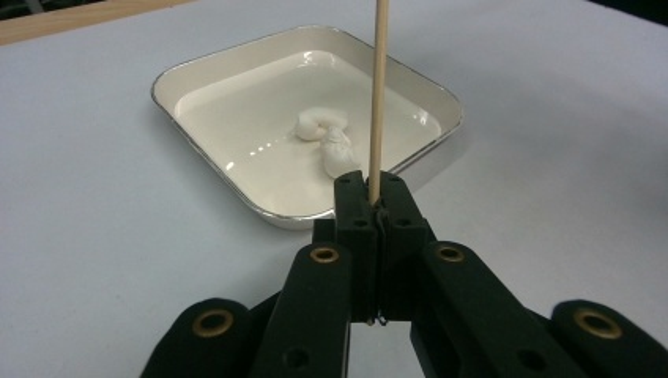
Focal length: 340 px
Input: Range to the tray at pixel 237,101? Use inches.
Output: Looking through the camera, the tray at pixel 237,101 is about 9.0 in away.
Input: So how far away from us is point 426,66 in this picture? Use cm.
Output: Point 426,66 has a depth from the camera of 27.7 cm.
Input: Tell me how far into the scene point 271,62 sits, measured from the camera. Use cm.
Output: Point 271,62 is at a depth of 25.8 cm.
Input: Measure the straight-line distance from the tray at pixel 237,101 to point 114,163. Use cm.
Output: The tray at pixel 237,101 and point 114,163 sit about 8.2 cm from each other.
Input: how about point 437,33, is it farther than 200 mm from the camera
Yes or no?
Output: yes
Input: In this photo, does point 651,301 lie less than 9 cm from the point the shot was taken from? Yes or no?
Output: no
